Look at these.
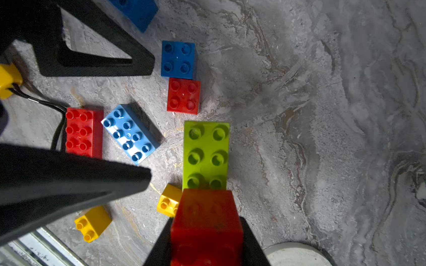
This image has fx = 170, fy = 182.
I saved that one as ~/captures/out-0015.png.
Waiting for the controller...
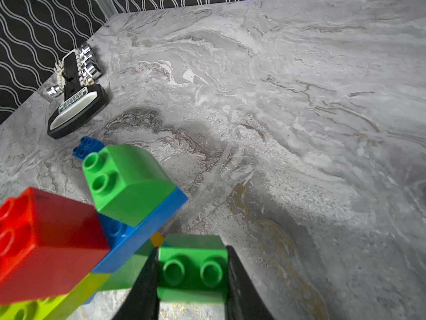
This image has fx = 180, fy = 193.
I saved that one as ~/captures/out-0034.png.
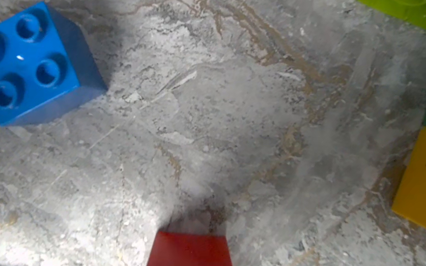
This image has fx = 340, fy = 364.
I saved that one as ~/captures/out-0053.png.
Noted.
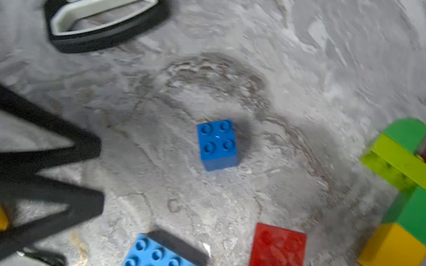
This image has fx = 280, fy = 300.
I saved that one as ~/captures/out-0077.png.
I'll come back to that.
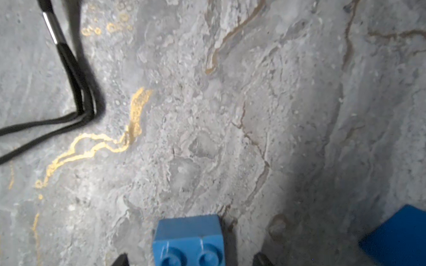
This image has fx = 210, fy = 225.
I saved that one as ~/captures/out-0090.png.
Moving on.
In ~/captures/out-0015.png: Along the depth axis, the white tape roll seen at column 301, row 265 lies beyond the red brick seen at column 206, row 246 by 15.5 cm.
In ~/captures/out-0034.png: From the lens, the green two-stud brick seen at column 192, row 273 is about 8.0 cm away.
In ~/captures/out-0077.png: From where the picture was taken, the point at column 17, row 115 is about 18.0 cm away.
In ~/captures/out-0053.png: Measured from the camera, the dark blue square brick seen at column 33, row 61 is 11.5 cm away.
